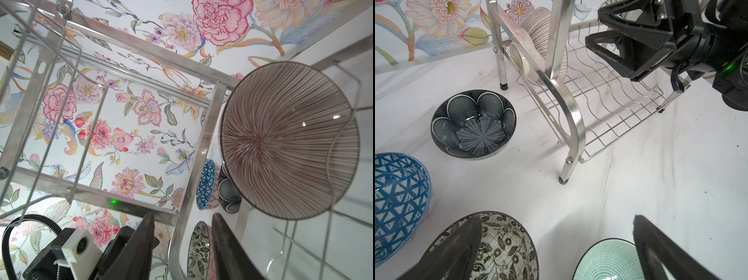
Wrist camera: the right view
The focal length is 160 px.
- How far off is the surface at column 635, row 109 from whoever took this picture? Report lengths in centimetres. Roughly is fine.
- Looks like 39 centimetres.
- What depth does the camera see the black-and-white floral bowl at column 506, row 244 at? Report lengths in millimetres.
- The camera is 202 millimetres from the black-and-white floral bowl at column 506, row 244.
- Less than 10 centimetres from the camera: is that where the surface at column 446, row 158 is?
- No
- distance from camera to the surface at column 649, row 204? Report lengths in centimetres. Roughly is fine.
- Close to 28 centimetres.
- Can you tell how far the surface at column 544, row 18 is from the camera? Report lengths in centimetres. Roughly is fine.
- It's roughly 22 centimetres from the lens.
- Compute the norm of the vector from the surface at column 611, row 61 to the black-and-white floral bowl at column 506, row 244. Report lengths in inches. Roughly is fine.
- It's about 11 inches.
